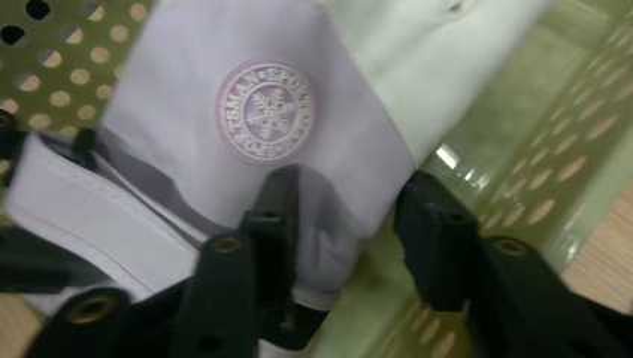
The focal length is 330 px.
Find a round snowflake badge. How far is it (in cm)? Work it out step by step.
Pixel: (266, 112)
Endpoints: (266, 63), (266, 160)
Apparent size = 160 - 63 = 97 px
Actual size ≈ 2.7 cm
Depth = focal length × actual size / apparent size = 330 × 2.7 / 97 = 9.2 cm
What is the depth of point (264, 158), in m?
0.095
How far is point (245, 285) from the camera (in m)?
0.057
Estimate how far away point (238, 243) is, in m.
0.070
